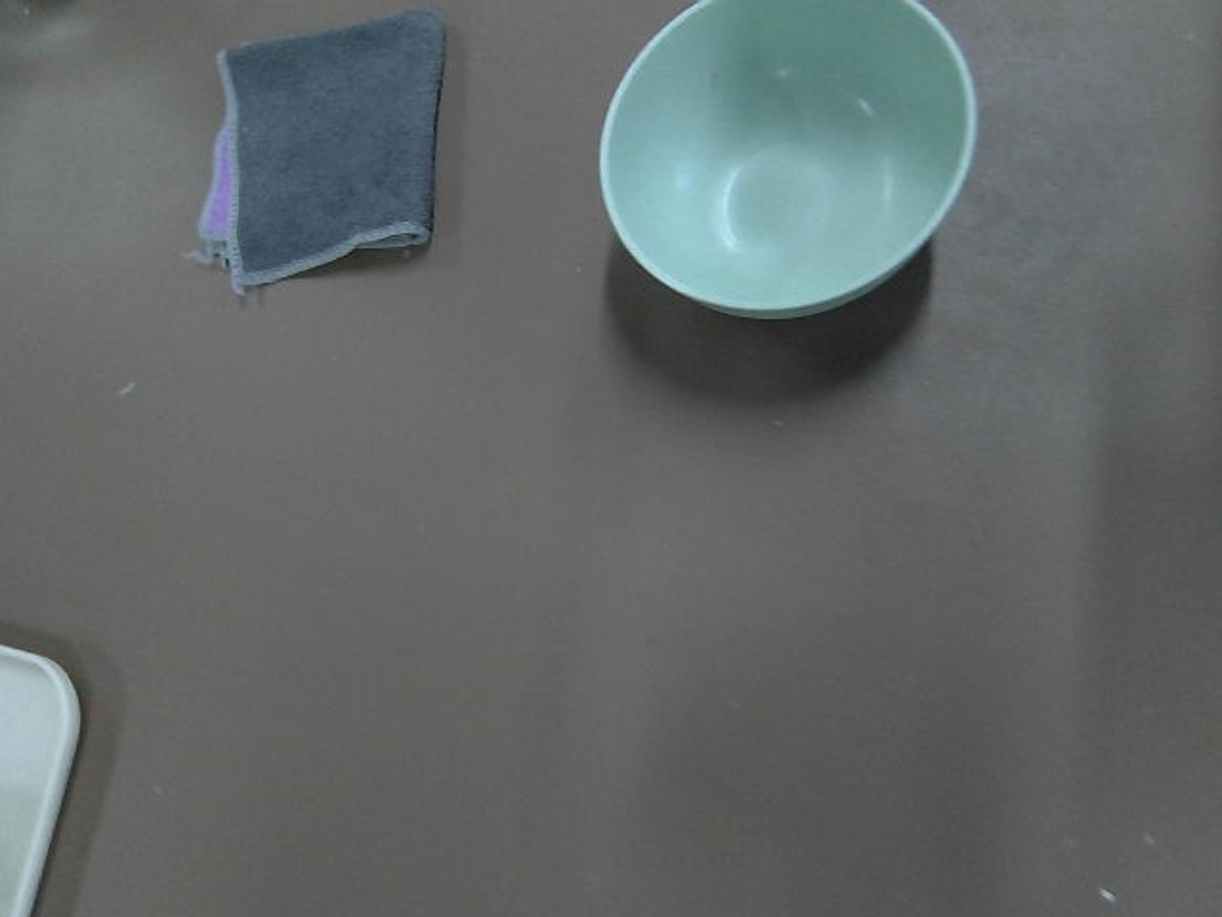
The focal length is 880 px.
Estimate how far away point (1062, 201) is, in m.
0.34
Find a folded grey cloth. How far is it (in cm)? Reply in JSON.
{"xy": [325, 142], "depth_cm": 43.2}
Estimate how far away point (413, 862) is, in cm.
36.0
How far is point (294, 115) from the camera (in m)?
0.44
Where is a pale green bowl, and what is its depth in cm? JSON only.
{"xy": [783, 153], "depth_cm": 36.8}
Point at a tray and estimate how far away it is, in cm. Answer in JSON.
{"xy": [31, 765], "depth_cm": 41.9}
